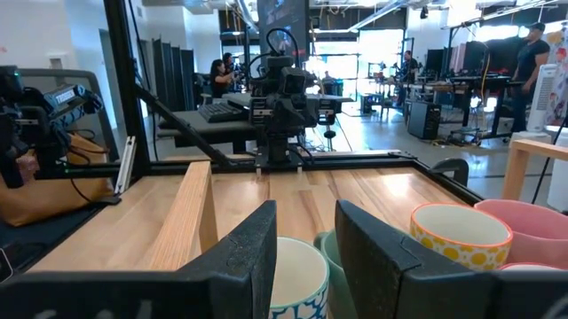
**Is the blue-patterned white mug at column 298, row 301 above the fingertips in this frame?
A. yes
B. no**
B. no

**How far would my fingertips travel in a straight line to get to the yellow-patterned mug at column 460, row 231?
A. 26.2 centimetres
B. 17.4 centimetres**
A. 26.2 centimetres

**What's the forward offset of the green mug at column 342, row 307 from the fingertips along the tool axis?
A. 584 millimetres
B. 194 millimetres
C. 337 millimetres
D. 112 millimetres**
D. 112 millimetres

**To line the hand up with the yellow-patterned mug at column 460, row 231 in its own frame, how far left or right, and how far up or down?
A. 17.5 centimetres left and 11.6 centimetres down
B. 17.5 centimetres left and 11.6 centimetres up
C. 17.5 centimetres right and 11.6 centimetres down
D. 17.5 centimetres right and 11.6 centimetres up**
C. 17.5 centimetres right and 11.6 centimetres down

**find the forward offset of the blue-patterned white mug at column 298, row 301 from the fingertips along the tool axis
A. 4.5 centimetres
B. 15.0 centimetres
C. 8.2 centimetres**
A. 4.5 centimetres

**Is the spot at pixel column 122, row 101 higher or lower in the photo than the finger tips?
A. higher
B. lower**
A. higher

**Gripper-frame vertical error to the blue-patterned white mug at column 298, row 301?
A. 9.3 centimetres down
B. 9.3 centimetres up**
A. 9.3 centimetres down

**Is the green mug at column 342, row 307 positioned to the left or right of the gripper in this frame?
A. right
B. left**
A. right

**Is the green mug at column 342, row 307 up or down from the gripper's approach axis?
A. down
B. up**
A. down

